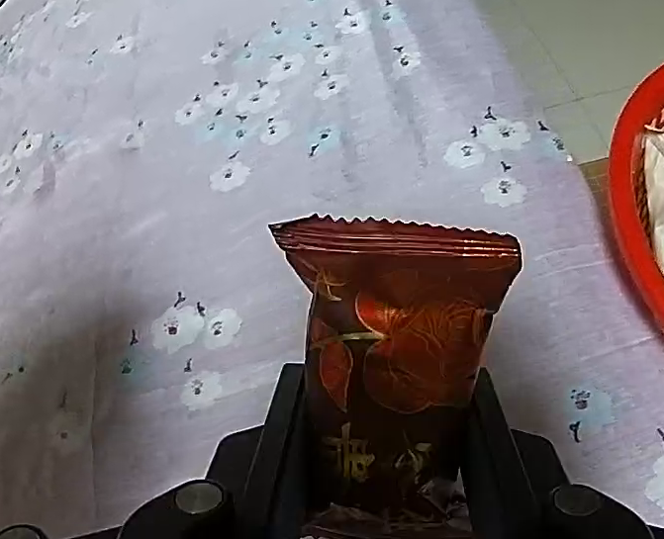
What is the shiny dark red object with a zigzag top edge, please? A snack packet.
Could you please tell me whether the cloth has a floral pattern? Yes, the cloth is printed with flowers.
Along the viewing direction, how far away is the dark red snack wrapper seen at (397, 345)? 10.3 cm
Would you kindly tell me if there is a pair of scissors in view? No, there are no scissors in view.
